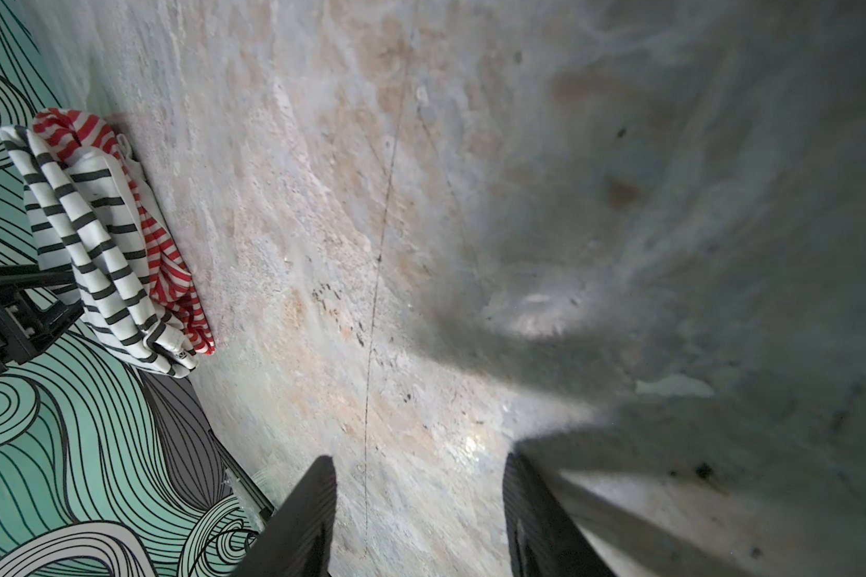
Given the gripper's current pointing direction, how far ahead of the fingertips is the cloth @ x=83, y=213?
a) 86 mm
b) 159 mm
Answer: b) 159 mm
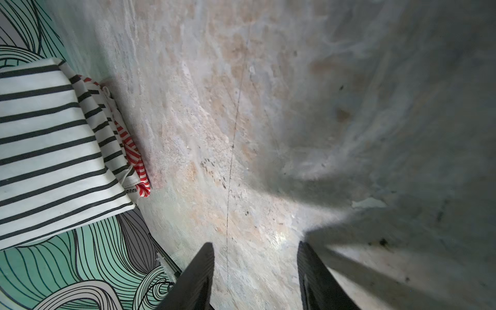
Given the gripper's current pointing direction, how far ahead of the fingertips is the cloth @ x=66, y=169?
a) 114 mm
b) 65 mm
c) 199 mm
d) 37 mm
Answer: a) 114 mm
